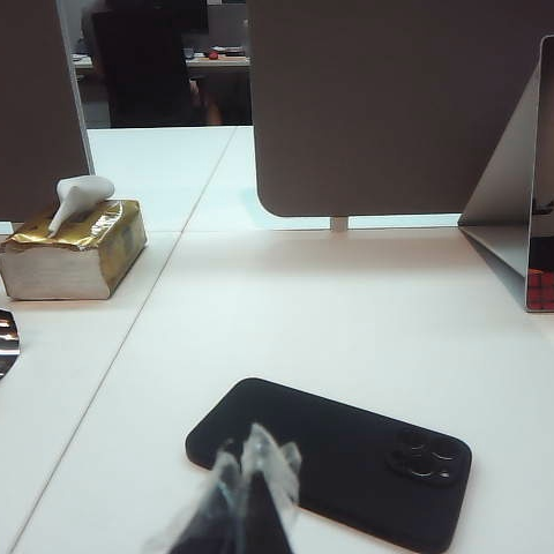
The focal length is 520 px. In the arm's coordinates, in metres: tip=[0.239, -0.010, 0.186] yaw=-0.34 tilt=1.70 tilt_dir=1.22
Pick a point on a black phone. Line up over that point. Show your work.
Black phone: at (383, 476)
Where the gripper would land: below the image
Error right in the image ≈ 0.052 m
Error up in the image ≈ 0.158 m
Image right, in the arm's axes = (cos(yaw), sin(yaw)) = (cos(-0.34), sin(-0.34)) = (0.943, -0.333)
Image up, in the arm's axes = (-sin(yaw), cos(yaw)) = (0.333, 0.943)
Move = error right × image right + error up × image up = 0.052 × (0.943, -0.333) + 0.158 × (0.333, 0.943) = (0.102, 0.132) m
Target = tip + move = (0.239, -0.010) + (0.102, 0.132) = (0.341, 0.122) m
Length of the move = √(0.102² + 0.132²) = 0.167 m
Lined up before moving (within 0.02 m)? 0.167 ≥ 0.02, so no
